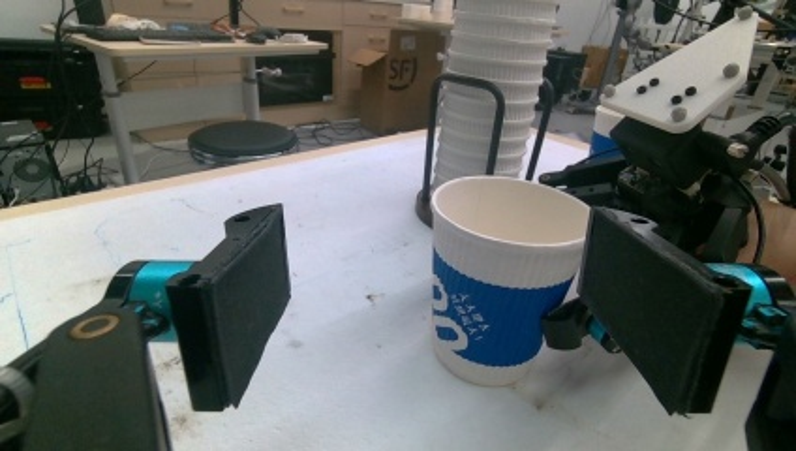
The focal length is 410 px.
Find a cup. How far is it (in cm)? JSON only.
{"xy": [509, 222], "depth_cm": 23.0}
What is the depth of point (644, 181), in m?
0.218
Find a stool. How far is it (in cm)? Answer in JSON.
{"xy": [239, 141], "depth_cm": 117.8}
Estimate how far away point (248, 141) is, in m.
1.183
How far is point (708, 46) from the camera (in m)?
0.187
